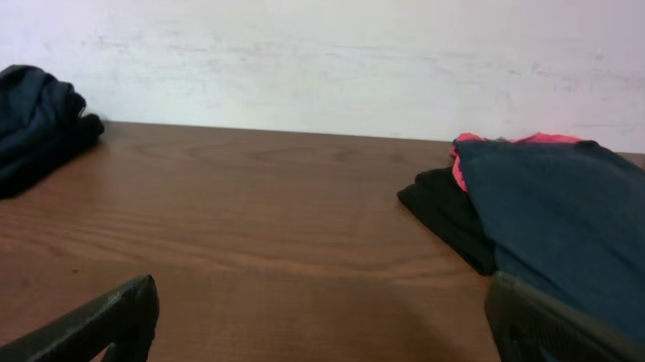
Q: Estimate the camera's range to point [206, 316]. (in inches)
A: roughly 11.1 in
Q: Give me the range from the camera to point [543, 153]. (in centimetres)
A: roughly 45.4 cm
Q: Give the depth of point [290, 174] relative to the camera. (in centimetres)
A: roughly 49.3 cm
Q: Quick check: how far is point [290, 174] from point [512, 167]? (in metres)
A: roughly 0.302 m
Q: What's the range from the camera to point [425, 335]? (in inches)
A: roughly 10.9 in
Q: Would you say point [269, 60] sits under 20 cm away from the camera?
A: no
